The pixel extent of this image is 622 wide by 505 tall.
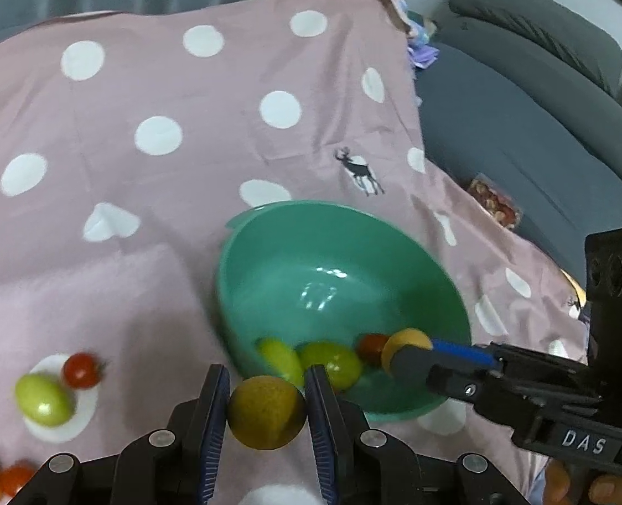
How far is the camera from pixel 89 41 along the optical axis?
0.36 metres

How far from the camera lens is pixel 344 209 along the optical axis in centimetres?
32.1

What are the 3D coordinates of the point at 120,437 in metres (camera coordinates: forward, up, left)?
(0.178, -0.123, 0.126)

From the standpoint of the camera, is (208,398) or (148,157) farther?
(148,157)

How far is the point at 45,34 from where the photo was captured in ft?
1.00

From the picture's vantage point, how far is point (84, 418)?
177 millimetres

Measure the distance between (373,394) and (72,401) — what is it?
231 mm

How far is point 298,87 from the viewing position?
1.753ft

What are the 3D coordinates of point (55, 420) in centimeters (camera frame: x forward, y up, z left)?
(15.5, -10.7, 16.5)

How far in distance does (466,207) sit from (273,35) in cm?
48.3

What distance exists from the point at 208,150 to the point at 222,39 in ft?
0.71

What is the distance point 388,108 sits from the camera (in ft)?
1.97

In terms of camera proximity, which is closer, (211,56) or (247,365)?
(247,365)

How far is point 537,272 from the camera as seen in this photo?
578mm

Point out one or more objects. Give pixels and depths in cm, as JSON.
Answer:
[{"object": "green bowl", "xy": [416, 263], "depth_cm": 31.9}, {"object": "speckled pear-like fruit", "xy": [267, 412], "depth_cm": 9.6}, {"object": "dotted pink cloth", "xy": [106, 185], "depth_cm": 35.4}]

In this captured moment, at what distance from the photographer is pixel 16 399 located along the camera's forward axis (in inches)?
5.80

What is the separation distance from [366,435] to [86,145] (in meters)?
0.47

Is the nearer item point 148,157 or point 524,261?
point 148,157
